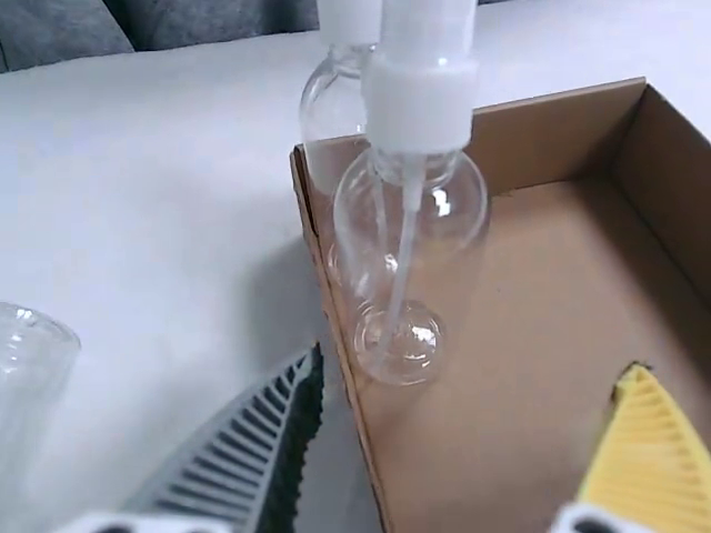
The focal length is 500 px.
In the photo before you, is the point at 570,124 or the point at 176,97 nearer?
the point at 570,124

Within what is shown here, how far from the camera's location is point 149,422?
0.627 feet

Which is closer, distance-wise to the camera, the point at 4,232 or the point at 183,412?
the point at 183,412

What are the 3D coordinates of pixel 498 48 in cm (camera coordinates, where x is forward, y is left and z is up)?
(31.1, -8.7, 13.6)

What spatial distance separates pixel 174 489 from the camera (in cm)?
8.2

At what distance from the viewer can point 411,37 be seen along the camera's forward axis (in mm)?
106

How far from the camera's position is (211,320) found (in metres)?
0.211

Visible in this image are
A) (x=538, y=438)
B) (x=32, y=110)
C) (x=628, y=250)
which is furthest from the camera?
(x=32, y=110)

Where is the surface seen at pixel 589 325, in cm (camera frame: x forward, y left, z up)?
(20.3, -9.4, -2.3)

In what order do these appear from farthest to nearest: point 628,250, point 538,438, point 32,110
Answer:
1. point 32,110
2. point 628,250
3. point 538,438

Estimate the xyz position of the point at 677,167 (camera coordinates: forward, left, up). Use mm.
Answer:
(209, -133, 42)

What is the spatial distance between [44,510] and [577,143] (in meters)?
0.262

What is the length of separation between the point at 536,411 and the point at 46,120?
0.952ft

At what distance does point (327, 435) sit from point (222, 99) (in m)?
0.200

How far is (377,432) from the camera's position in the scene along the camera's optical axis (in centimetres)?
17.9

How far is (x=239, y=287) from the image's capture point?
0.219 m

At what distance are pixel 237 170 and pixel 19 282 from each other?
11.0cm

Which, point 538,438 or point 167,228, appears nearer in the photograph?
point 538,438

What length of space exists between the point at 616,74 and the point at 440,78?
24.0 centimetres

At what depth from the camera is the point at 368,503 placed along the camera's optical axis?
0.584ft

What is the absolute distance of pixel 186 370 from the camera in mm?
200

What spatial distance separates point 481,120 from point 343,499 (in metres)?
0.160

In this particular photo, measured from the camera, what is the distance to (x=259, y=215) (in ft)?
0.791
